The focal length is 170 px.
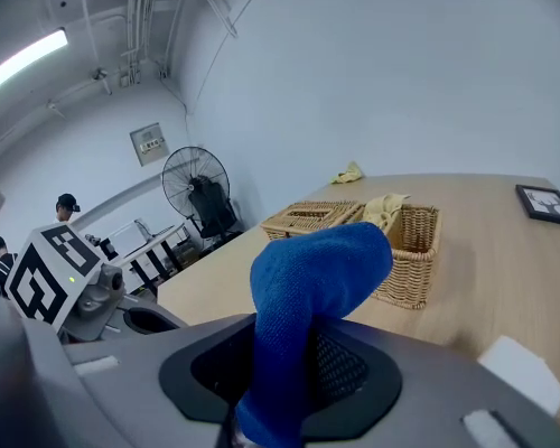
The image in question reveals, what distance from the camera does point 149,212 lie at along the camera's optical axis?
7.587 feet

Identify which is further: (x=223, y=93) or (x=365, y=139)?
(x=223, y=93)

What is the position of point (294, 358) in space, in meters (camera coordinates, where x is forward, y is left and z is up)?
(0.071, -0.007, -0.068)

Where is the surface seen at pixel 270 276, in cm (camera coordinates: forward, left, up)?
(9.1, 0.5, -2.9)

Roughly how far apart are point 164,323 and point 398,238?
345mm

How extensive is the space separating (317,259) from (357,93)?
907mm

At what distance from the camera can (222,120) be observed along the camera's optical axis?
66.26 inches

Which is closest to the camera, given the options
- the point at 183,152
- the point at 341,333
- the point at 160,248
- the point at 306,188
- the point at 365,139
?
the point at 341,333

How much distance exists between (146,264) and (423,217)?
3.12 m

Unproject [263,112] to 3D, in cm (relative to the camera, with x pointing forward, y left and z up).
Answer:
(117.6, 12.7, 85.3)

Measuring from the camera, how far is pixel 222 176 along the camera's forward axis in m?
2.07

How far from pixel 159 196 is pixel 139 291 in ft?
5.16

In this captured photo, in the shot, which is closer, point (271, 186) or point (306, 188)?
point (306, 188)

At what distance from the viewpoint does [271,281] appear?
87 mm

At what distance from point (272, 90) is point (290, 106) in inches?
8.07

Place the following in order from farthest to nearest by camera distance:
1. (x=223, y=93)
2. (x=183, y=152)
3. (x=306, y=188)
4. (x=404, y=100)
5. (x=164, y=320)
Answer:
(x=183, y=152), (x=223, y=93), (x=306, y=188), (x=404, y=100), (x=164, y=320)

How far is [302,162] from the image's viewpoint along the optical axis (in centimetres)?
114.1

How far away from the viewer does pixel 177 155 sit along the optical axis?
158.6 centimetres

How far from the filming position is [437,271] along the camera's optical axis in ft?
0.65

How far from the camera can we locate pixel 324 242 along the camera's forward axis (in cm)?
9.8

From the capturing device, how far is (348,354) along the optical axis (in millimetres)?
53

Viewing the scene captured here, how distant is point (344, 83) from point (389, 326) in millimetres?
964

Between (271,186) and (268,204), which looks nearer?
(271,186)
